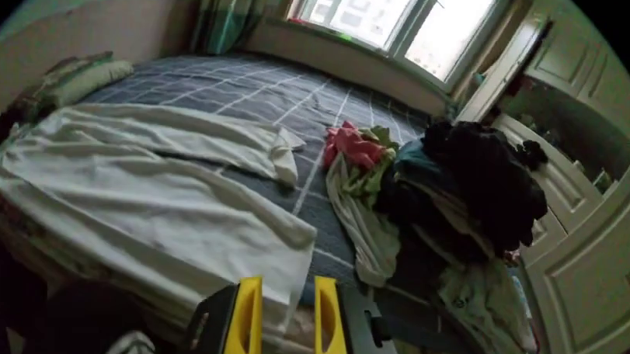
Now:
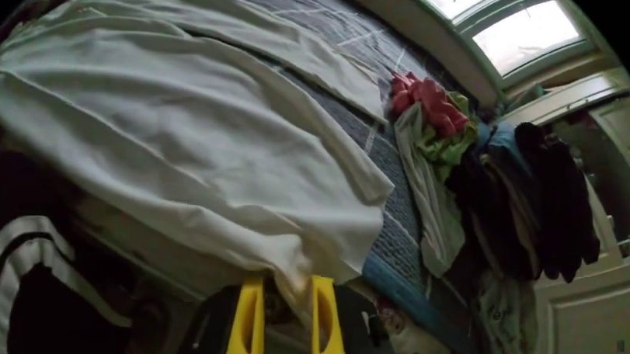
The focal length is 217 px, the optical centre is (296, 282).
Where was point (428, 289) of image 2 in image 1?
[370, 299]
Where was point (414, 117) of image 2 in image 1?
[339, 165]
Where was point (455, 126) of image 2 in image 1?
[373, 159]
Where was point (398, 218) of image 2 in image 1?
[329, 251]
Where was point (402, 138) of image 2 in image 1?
[331, 186]
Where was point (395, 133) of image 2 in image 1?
[326, 185]
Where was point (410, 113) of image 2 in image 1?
[336, 163]
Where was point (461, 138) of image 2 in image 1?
[380, 167]
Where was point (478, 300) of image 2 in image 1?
[438, 295]
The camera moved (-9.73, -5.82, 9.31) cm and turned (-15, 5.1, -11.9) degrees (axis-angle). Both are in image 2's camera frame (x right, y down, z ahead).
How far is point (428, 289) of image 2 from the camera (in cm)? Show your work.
Same point in image 1: (370, 299)
Lens distortion: too large to triangulate
Depth by eye ≈ 29.2 cm
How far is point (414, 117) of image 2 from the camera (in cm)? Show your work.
Same point in image 1: (339, 165)
Lens distortion: too large to triangulate
Depth by eye ≈ 32.5 cm
